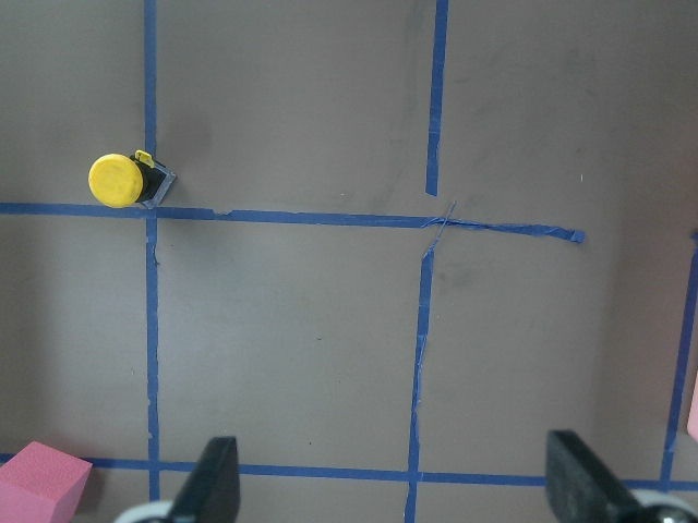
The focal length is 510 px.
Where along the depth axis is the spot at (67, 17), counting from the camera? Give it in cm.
41.6 cm
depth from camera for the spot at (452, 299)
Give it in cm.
44.5 cm
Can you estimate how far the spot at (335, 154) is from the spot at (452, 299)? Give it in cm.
16.1 cm
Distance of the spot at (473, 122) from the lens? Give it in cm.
42.4 cm
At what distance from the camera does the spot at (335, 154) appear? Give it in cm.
42.9 cm
